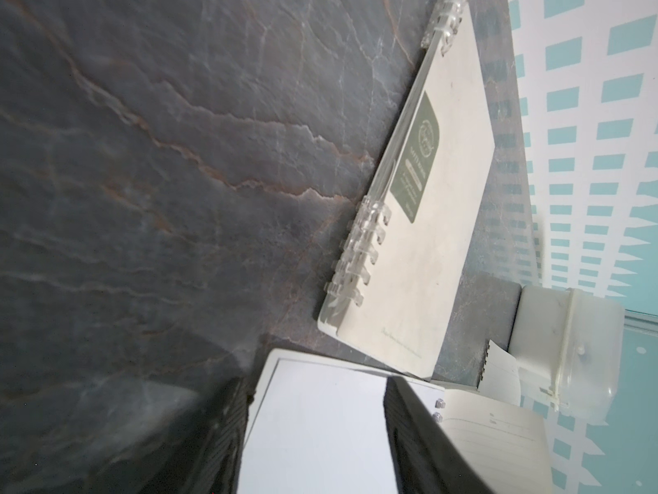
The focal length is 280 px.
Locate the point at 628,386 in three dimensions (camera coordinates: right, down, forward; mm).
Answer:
(696, 306, 703)

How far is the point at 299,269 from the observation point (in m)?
0.11

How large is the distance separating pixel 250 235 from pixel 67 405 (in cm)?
6.0

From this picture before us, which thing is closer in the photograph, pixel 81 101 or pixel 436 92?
pixel 81 101

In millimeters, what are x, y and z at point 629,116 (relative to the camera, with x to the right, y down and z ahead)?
(365, -150, 360)

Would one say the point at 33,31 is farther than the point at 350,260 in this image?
No

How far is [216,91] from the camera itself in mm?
77

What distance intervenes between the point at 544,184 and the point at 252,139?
57.5 centimetres

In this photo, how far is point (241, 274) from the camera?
9.1 cm

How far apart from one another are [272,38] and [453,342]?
0.901ft

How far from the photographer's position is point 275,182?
0.318 feet

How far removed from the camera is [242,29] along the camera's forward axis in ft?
0.26

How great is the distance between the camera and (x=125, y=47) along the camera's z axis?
6.0 centimetres

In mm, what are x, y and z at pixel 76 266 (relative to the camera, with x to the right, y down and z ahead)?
(-57, 4, 59)

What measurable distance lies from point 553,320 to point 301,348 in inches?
21.18

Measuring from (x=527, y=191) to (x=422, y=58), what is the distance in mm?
401

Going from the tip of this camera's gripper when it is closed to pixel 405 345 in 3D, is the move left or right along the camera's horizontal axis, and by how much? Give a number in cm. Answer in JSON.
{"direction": "right", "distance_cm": 5.3}

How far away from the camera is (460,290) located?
27.0 centimetres

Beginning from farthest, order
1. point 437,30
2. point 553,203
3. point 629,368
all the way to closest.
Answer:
1. point 629,368
2. point 553,203
3. point 437,30

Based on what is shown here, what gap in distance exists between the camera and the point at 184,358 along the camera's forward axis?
0.08 metres

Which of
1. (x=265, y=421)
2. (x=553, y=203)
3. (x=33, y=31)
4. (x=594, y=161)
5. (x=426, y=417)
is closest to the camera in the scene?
(x=33, y=31)

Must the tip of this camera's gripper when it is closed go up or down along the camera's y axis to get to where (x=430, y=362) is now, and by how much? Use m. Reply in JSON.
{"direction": "down", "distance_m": 0.034}

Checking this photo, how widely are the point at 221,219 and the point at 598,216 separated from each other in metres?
0.67

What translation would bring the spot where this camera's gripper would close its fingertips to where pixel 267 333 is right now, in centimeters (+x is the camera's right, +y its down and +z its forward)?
(-1.6, -1.8, 0.6)

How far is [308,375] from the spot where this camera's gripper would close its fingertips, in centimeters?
2.5

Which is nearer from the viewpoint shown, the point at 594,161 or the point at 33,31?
the point at 33,31

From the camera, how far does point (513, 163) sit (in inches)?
14.56
